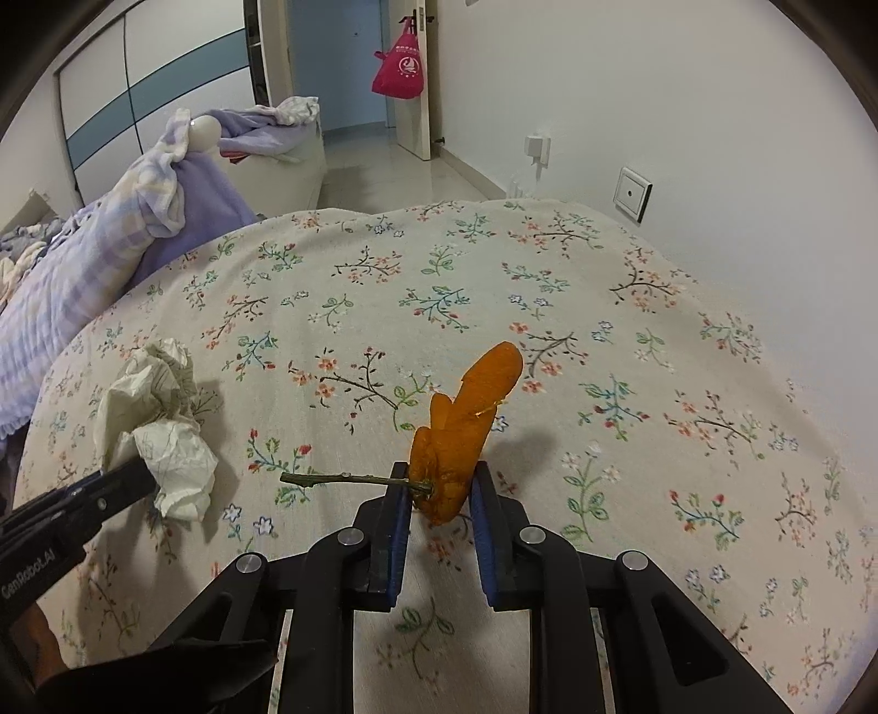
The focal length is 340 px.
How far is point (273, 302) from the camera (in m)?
0.221
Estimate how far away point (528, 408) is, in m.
0.167
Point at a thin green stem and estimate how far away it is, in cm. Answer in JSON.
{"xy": [341, 479], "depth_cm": 12.6}
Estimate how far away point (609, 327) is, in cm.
20.4
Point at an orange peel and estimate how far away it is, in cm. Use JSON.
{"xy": [467, 429], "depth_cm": 11.1}
